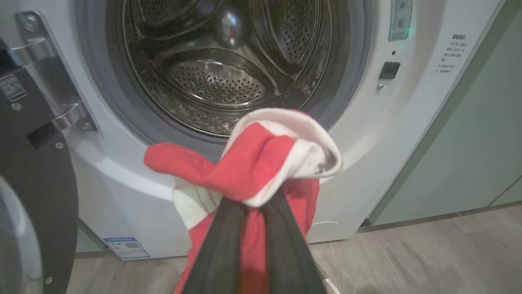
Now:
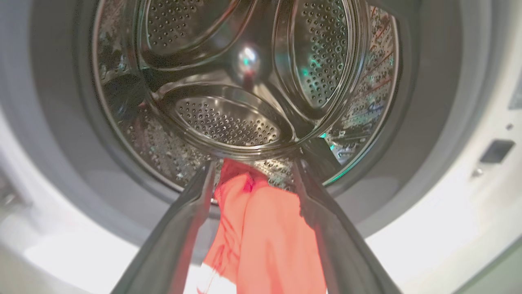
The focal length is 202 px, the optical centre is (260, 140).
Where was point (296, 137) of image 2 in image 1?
[278, 91]
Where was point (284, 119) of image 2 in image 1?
[266, 76]
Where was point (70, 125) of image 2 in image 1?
[122, 75]
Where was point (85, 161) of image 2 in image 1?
[132, 99]
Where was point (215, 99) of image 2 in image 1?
[205, 61]
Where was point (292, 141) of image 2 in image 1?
[275, 95]
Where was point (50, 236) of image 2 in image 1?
[109, 157]
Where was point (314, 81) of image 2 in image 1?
[289, 39]
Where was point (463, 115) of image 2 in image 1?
[359, 48]
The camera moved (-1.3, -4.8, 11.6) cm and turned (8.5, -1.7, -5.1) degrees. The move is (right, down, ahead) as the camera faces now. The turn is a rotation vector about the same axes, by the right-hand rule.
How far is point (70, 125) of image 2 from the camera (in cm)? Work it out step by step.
Match in image 1: (122, 75)
Lens distortion: too large to triangulate
Depth ≈ 15.4 cm
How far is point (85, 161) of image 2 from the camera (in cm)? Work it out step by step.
Match in image 1: (132, 99)
Lens distortion: small
Without the rotation = (132, 99) rotated by (-8.5, 1.7, 5.1) degrees = (146, 119)
Disparity in x = 146 - 85 = 61 px
Pixels from centre = 146 - 260 = -114 px
Depth = (focal length · move right - pixels from centre · move ahead) / disparity = (202 · (-1.3) - (-114) · 11.6) / 61 = (-262.6 - (-1322.4)) / 61 = 1059.8 / 61 = 17.4 cm
